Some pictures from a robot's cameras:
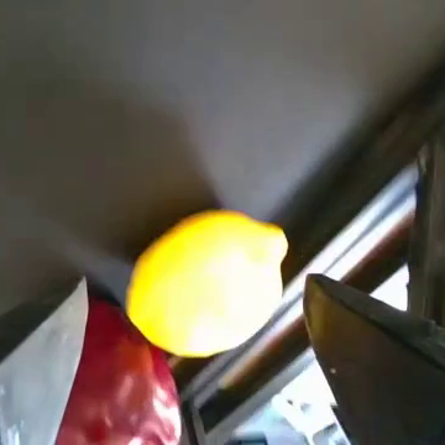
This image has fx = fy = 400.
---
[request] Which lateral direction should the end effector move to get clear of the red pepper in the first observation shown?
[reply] right
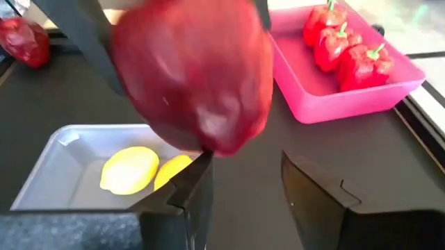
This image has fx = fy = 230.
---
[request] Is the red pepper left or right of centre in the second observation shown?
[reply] right
